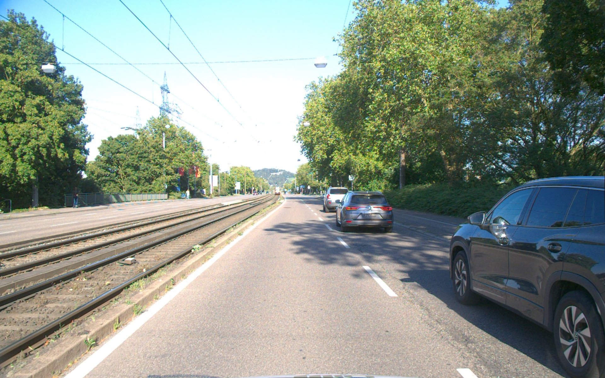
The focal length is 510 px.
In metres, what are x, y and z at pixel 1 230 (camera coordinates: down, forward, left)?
(1.94, 23.36, 14.04)

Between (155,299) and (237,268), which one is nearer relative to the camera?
(155,299)

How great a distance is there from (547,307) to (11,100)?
141 feet

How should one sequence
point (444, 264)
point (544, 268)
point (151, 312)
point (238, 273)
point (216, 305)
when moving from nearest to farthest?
point (544, 268)
point (151, 312)
point (216, 305)
point (238, 273)
point (444, 264)

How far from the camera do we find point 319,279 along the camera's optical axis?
28.5 ft

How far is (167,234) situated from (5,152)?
88.7 ft

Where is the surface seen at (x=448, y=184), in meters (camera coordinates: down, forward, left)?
(-0.10, 35.41, -9.81)

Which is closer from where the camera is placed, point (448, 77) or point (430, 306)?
point (430, 306)

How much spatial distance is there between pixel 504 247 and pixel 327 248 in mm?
7760

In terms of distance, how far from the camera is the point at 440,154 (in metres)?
36.2

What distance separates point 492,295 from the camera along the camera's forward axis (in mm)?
5931

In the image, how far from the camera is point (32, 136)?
125ft

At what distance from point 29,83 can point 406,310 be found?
4264 centimetres

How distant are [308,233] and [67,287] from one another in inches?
365

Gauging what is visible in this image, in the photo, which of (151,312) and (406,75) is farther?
(406,75)

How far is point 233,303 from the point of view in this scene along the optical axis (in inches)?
269

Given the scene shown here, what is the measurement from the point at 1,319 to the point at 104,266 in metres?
4.55

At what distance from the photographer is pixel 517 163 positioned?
21.7m

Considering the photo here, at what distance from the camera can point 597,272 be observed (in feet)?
13.0

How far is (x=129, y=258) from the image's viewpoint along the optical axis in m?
12.4

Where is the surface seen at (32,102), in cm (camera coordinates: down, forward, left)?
(-636, 4061, 2192)

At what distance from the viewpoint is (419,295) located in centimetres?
753

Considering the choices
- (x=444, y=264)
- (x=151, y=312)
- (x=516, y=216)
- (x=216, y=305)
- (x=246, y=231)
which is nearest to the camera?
(x=516, y=216)
